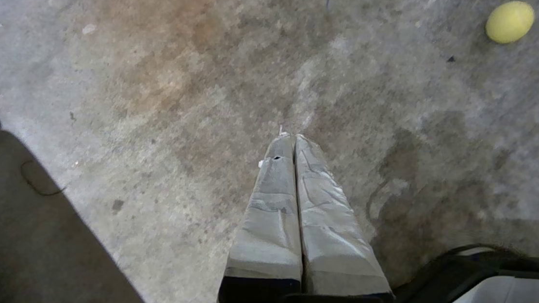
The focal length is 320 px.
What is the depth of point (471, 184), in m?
0.573
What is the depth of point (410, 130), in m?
0.579
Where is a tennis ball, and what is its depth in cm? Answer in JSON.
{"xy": [511, 18], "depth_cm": 52.3}
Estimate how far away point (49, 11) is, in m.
0.611
